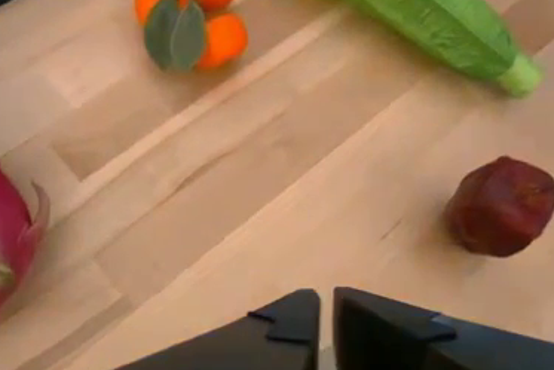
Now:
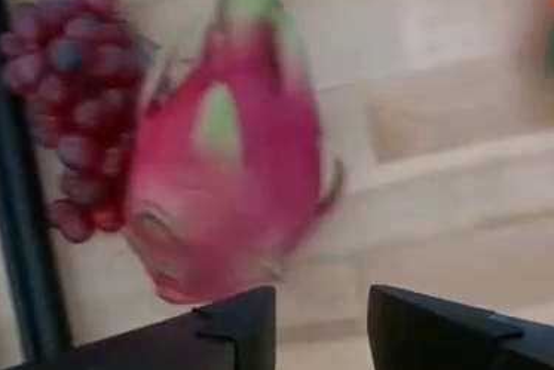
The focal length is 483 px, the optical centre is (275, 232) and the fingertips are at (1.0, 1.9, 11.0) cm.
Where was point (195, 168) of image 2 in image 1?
out of view
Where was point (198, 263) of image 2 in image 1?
out of view
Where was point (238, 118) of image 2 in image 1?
out of view
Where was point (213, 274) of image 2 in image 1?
out of view
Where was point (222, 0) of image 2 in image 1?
out of view
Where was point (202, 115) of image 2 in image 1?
out of view
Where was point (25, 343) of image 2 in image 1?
out of view
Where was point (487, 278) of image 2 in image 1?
[201, 222]
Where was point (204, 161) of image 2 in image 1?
out of view
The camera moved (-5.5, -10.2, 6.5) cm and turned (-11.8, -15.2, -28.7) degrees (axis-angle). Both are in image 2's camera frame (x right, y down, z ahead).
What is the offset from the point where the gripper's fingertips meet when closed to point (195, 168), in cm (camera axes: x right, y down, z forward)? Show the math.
Match in image 1: out of view, so can't triangulate
Estimated depth ~ 17.9 cm
Right of the camera = (x - centre x) * depth / focal length = (195 - 275) * 17.9 / 483 = -3.0 cm
Down from the camera = (y - centre y) * depth / focal length = (168 - 232) * 17.9 / 483 = -2.4 cm
From the fingertips = (right, down, depth) - fingertips = (-3.0, -2.4, 17.9) - (1.0, 1.9, 11.0) = (-4.0, -4.3, 6.9) cm
Would closing now pinch that exact spot? no
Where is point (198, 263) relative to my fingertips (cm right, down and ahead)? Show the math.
Match in image 1: out of view, so can't triangulate
Estimated depth ~ 19.3 cm
Right of the camera = (x - centre x) * depth / focal length = (198 - 275) * 19.3 / 483 = -3.1 cm
Down from the camera = (y - centre y) * depth / focal length = (263 - 232) * 19.3 / 483 = 1.2 cm
From the fingertips = (right, down, depth) - fingertips = (-3.1, 1.2, 19.3) - (1.0, 1.9, 11.0) = (-4.1, -0.7, 8.3) cm
Would closing now pinch that exact spot? no
